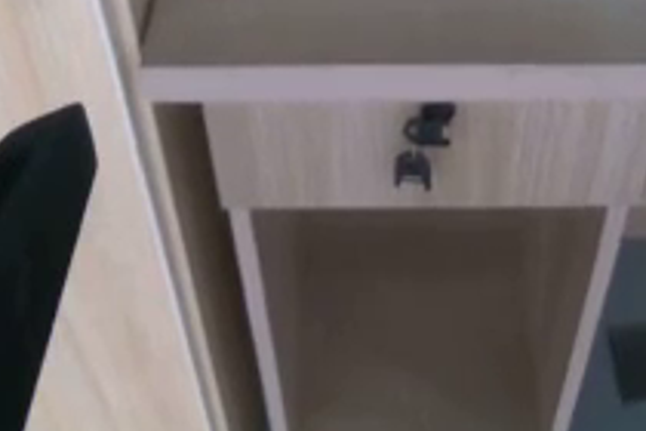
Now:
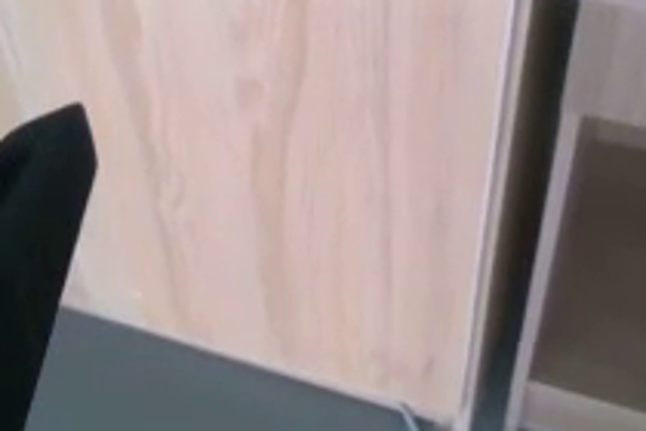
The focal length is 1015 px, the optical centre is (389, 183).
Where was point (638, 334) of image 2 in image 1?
[395, 374]
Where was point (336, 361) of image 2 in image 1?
out of view
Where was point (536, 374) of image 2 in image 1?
out of view
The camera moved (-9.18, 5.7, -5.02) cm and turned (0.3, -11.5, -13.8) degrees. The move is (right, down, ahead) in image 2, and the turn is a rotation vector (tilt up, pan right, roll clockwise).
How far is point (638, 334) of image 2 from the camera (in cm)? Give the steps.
In image 1: (395, 374)
Lens distortion: small
Without the rotation = (395, 374) rotated by (-0.3, 11.5, 13.8) degrees = (552, 403)
Parallax in x = 552 - 638 = -86 px
Pixels from centre = 552 - 389 = 163 px
Depth = (focal length × move right - pixels from centre × move ahead) / parallax = (1015 × (-9.18) - 163 × (-5.02)) / (-86) = (-9317.7 - (-818.26)) / (-86) = -8499.44 / (-86) = 98.8 cm
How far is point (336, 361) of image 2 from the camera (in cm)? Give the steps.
In image 1: out of view, so can't triangulate
Depth by eye ≈ 95.8 cm
